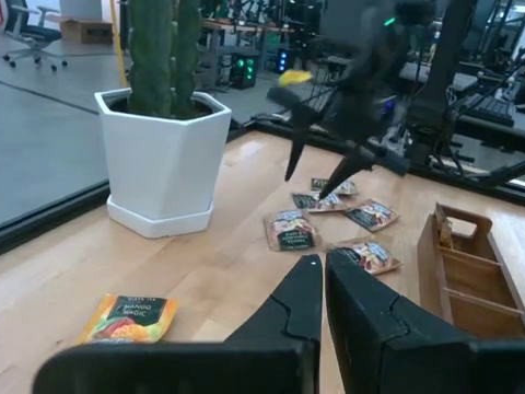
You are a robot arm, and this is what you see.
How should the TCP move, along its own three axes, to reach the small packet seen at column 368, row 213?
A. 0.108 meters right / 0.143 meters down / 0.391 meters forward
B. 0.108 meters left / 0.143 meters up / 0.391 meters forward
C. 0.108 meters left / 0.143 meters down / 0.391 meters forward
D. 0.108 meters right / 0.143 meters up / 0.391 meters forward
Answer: A.
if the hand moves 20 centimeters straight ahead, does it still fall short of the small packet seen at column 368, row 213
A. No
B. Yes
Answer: B.
